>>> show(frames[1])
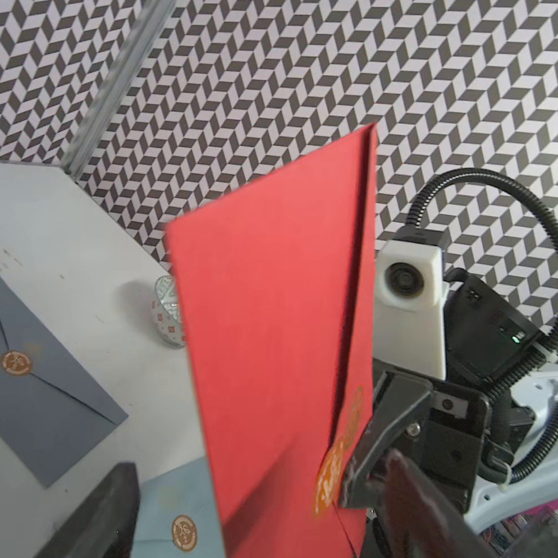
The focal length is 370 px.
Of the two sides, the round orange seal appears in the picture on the left.
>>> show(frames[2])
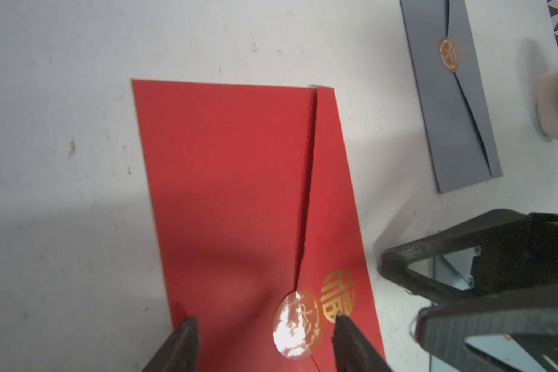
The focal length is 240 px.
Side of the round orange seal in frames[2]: right.
